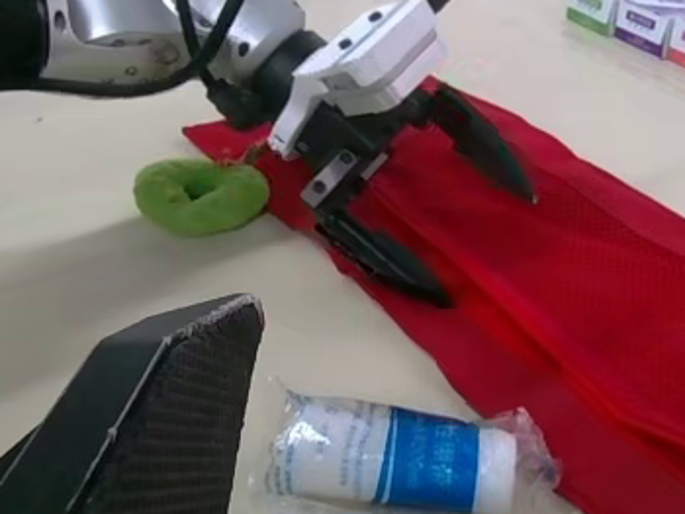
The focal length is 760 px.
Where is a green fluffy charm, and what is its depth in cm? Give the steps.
Pixel: (194, 198)
Edge pixels: (136, 197), (267, 197)
Size in pixels = 267 - 136 = 131 px
True size ≈ 6.7 cm
Distance = focal length × true size / size in pixels = 760 × 6.7 / 131 = 38.9 cm
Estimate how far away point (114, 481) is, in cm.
6.2
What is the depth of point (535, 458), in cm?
27.4
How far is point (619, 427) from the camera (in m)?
0.298
